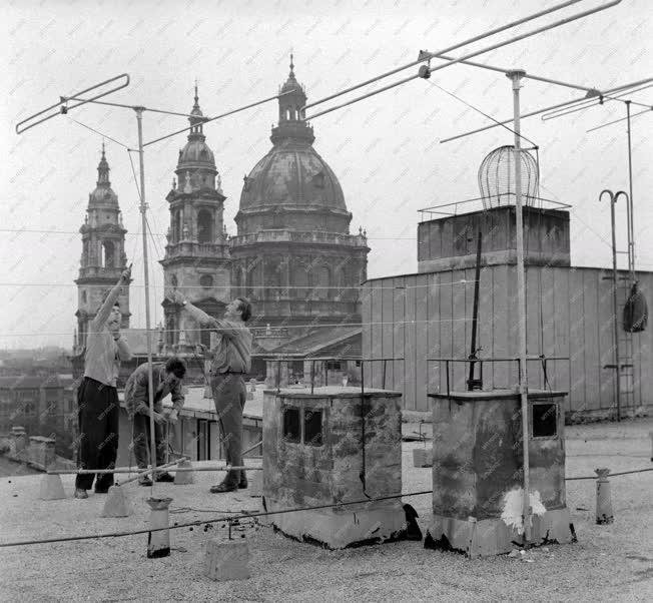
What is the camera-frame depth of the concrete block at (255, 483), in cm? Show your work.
Opposite edges: (257, 470), (256, 497)
True size across the view ≈ 38.5 cm
Size in pixels = √((257 − 256)² + (497 − 470)²) = 27 px
Focal length ≈ 820 px
Distance = focal length × true size ÷ size in pixels = 820 × 38.5 ÷ 27 = 1169.3 cm
